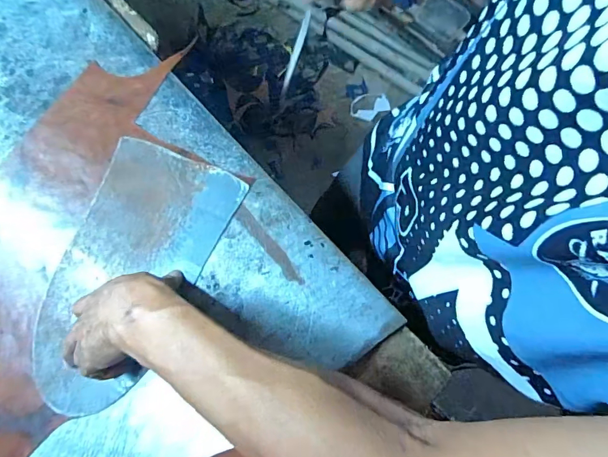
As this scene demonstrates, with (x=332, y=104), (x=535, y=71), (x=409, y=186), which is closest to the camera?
(x=535, y=71)

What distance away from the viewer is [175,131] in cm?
51.0

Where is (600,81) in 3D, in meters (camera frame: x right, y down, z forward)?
(0.127, -0.063, 0.180)

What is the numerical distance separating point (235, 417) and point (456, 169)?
0.23 metres

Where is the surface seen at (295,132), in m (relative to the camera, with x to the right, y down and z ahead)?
(-0.030, -0.353, 1.541)

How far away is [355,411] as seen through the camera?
22.2cm

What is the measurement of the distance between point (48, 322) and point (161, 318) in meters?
0.24

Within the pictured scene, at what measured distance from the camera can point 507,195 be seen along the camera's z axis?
254 mm

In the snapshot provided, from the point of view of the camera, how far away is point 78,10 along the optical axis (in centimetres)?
55.6

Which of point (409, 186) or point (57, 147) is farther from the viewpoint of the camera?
point (57, 147)

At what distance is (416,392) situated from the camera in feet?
1.38

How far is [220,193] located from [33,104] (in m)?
0.27

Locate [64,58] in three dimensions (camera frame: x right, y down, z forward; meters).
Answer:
(-0.307, -0.218, 0.538)

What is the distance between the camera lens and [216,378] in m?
0.26

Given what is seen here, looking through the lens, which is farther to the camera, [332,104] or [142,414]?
[332,104]

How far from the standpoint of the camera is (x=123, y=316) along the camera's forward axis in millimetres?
305

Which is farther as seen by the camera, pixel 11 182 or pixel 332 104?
pixel 332 104

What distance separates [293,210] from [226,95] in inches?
47.06

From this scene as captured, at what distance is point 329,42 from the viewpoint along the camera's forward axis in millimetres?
1618

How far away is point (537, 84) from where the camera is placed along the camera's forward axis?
0.21 m

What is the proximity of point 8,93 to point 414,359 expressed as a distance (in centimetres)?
58.3

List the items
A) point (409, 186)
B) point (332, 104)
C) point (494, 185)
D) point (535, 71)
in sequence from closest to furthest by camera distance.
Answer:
point (535, 71)
point (494, 185)
point (409, 186)
point (332, 104)

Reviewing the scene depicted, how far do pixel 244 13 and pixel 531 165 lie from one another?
172.5 centimetres
